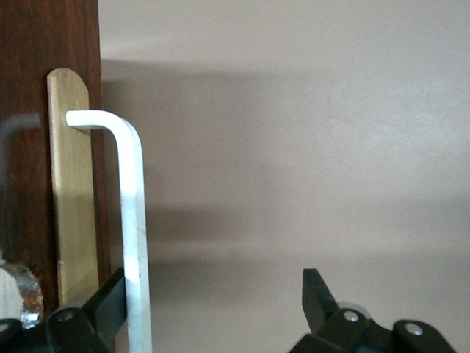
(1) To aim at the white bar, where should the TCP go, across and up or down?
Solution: Left by 0.06 meters, then up by 0.09 meters
